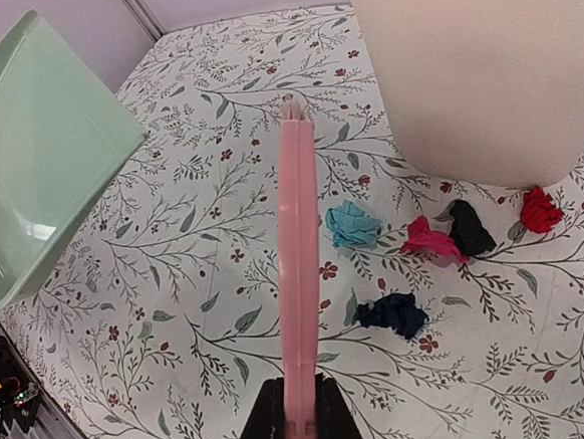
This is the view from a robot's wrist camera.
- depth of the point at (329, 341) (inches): 10.3
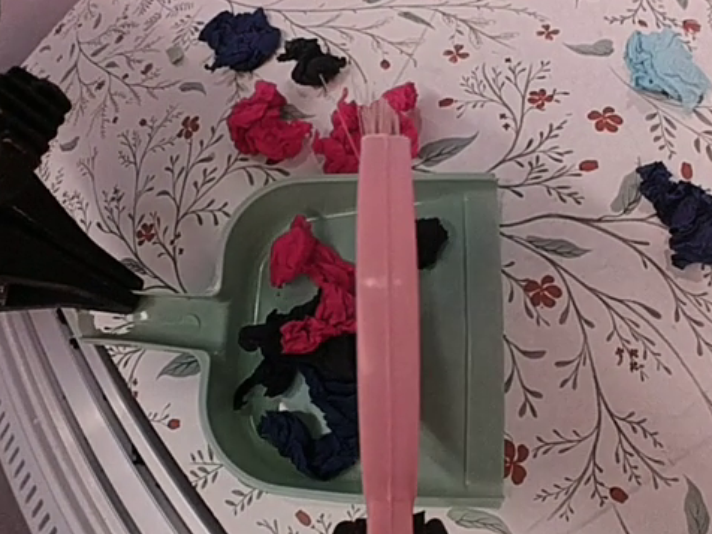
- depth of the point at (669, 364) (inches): 7.1
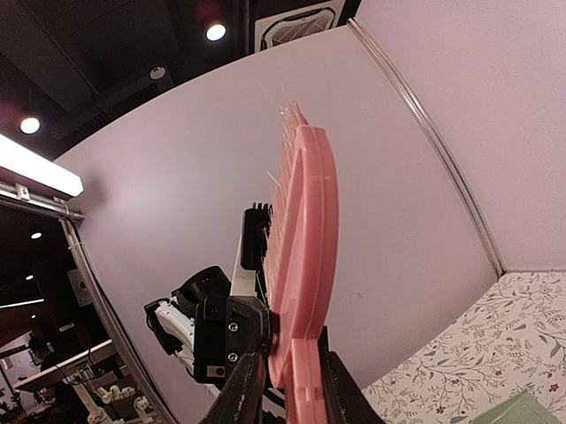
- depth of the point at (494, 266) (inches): 30.1
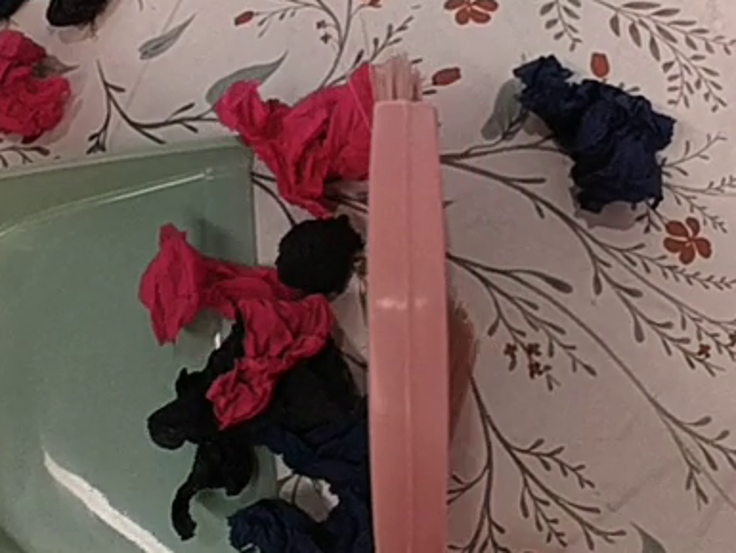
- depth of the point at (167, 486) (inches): 7.4
